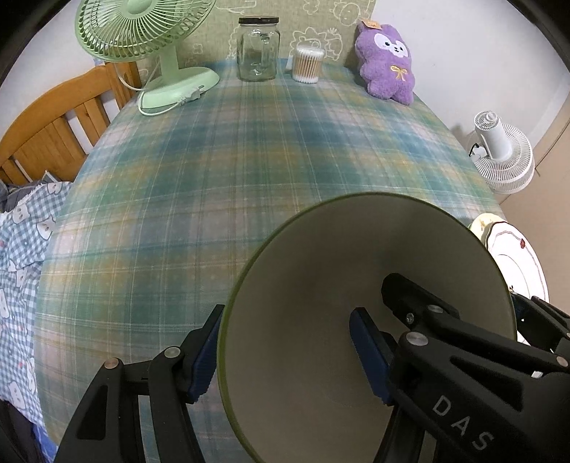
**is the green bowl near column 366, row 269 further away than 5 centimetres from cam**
yep

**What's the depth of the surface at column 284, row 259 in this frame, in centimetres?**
8.5 centimetres

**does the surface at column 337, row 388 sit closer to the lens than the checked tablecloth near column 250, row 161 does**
yep

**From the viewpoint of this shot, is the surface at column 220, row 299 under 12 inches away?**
yep

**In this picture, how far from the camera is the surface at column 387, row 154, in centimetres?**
27.0 centimetres

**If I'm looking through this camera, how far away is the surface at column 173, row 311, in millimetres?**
149 millimetres

